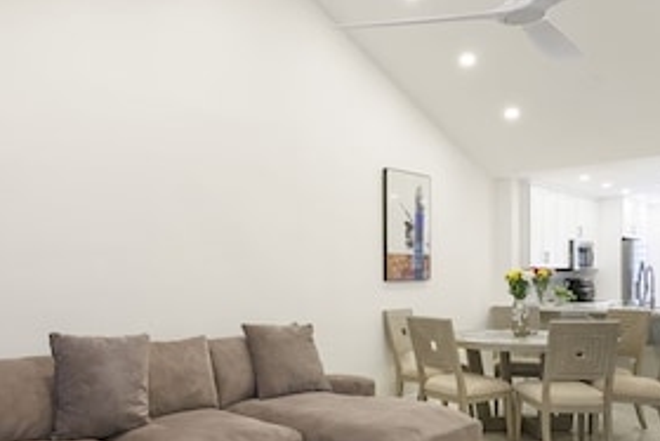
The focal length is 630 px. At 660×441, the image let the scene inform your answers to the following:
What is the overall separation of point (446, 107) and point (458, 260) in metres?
1.54

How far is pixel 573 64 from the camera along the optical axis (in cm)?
527

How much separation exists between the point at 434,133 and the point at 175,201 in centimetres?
318

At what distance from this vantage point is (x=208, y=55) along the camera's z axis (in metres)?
4.39

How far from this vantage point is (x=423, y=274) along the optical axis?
237 inches

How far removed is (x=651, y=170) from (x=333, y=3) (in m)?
4.22

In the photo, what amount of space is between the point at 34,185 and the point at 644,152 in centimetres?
530

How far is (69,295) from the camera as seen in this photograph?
139 inches

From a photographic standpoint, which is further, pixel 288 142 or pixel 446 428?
pixel 288 142

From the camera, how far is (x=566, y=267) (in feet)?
28.3

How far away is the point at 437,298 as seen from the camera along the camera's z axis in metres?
6.25

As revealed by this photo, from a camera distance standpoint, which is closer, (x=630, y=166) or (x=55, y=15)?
(x=55, y=15)

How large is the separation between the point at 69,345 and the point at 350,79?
3391 millimetres

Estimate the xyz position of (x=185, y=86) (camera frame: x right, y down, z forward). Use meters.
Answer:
(-0.99, -0.89, 4.23)

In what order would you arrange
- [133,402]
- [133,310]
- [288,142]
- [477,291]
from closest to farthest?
[133,402] → [133,310] → [288,142] → [477,291]

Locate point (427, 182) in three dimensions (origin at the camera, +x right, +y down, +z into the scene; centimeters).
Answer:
(88, -33, 622)

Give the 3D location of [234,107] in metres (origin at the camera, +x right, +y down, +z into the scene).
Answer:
(-0.71, -0.79, 4.52)

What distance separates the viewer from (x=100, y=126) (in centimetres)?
376

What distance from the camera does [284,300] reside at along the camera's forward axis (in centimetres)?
475

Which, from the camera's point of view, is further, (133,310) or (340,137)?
(340,137)

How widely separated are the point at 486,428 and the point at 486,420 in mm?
66

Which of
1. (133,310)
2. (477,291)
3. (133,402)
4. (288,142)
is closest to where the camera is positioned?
(133,402)

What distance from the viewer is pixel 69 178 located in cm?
359
